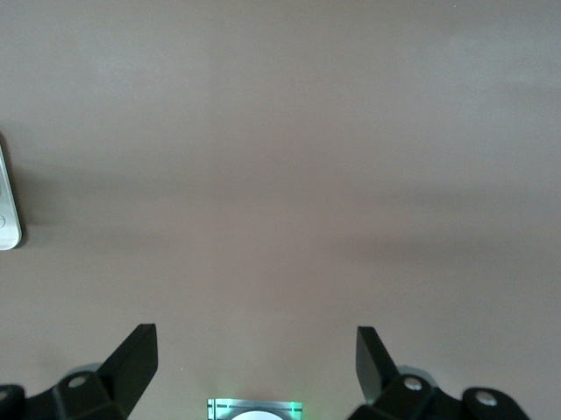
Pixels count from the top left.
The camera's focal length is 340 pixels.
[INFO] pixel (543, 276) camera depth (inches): 24
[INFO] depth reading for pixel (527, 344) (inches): 25
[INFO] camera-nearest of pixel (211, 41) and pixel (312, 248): pixel (211, 41)
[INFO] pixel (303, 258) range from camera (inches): 24
